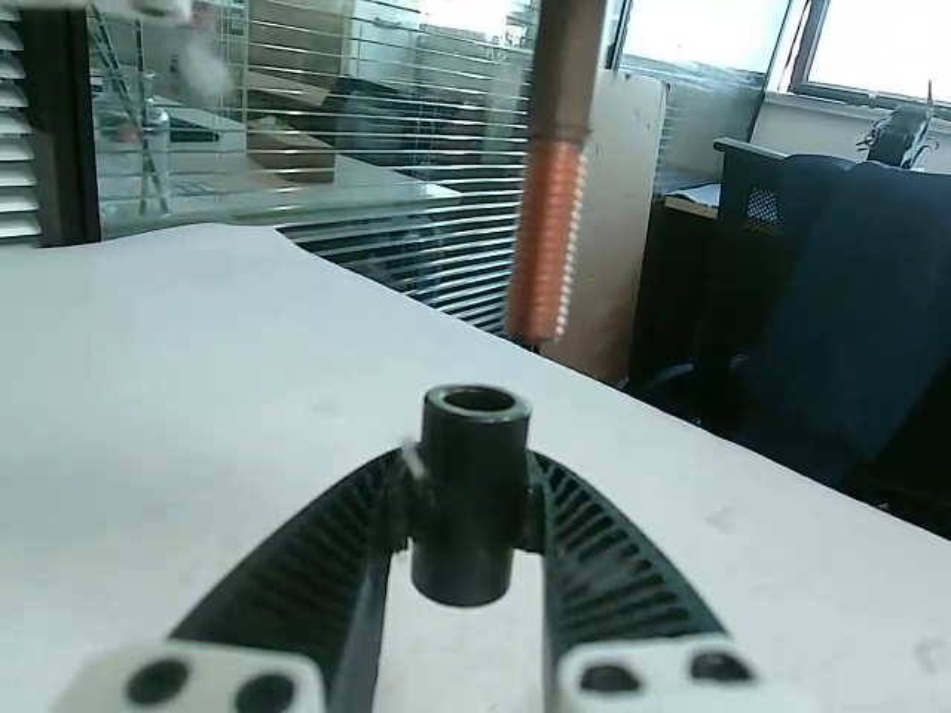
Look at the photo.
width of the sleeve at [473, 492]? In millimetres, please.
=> 23 mm
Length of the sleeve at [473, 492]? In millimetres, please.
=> 43 mm
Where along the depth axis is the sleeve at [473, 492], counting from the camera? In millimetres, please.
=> 126 mm
